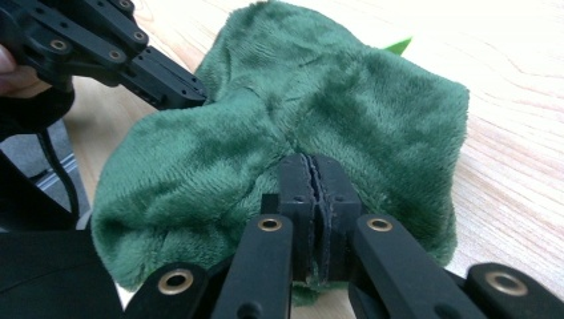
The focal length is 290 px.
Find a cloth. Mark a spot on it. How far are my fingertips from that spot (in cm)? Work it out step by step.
Where the fingertips would meet: pixel (304, 181), depth ≈ 11.2 cm
Cloth: pixel (319, 93), depth ≈ 13.2 cm
Ahead = object depth − fingertip depth = 13.2 − 11.2 = 2.0 cm
Right of the fingertips ≈ 0.9 cm
Down from the fingertips ≈ -3.9 cm
Distance = √(ahead² + right² + down²) = √(2.0² + 0.9² + (-3.9)²) = 4.5 cm
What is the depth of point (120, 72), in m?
0.14
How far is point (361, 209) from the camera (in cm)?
7.9
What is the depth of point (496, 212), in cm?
12.8
